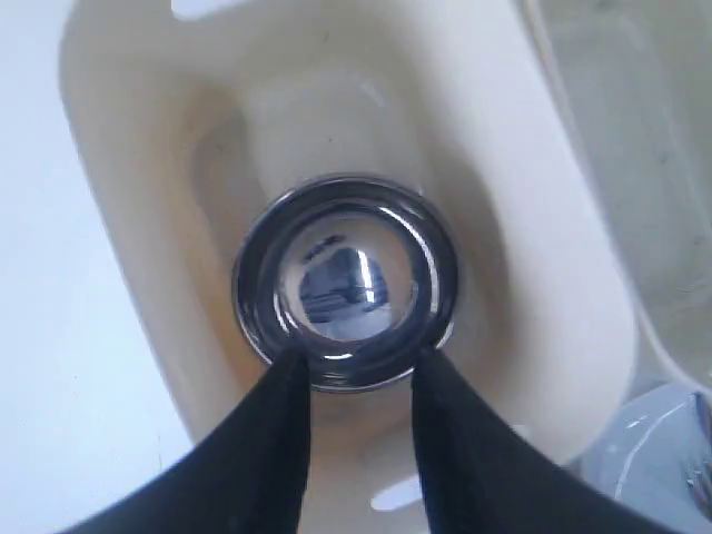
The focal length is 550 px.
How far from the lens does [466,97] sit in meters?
0.27

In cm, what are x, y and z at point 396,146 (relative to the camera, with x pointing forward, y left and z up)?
(36.2, -2.8, 6.4)

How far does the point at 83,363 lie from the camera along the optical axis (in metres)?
0.34

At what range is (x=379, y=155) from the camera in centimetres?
36.4

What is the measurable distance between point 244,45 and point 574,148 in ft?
0.62

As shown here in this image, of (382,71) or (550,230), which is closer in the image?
(550,230)

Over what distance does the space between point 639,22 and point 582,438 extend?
301mm

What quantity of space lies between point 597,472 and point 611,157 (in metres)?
0.21

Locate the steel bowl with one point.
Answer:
(346, 295)

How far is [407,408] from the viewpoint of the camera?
1.137 ft

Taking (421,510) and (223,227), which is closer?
(421,510)

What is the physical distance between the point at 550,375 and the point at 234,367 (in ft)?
0.54

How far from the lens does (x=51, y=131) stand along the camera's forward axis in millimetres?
362

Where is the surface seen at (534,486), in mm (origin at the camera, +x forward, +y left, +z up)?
(69, -22, -30)

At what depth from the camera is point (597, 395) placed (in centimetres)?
22.6

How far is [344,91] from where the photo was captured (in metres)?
0.37

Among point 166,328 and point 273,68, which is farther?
point 273,68

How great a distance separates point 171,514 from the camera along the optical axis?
0.06 metres
